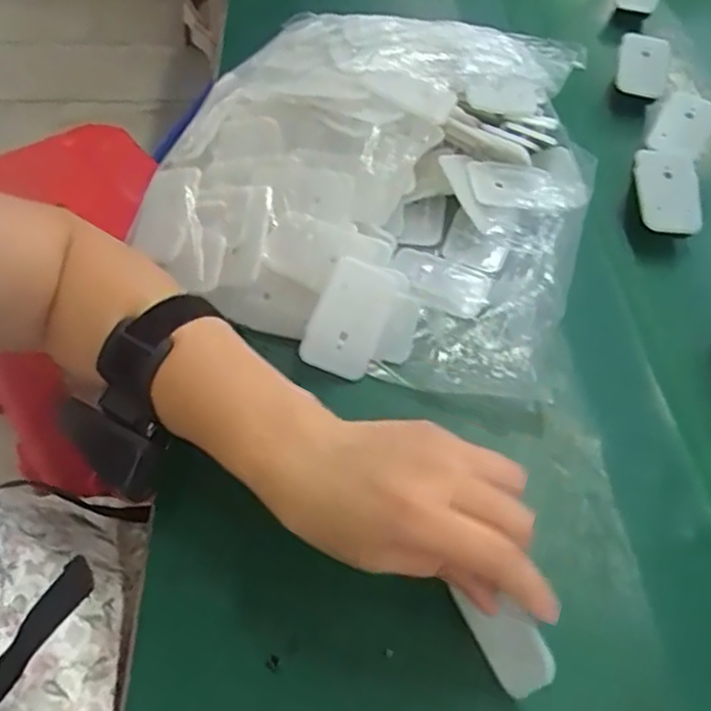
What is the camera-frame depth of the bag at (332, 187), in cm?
49.5
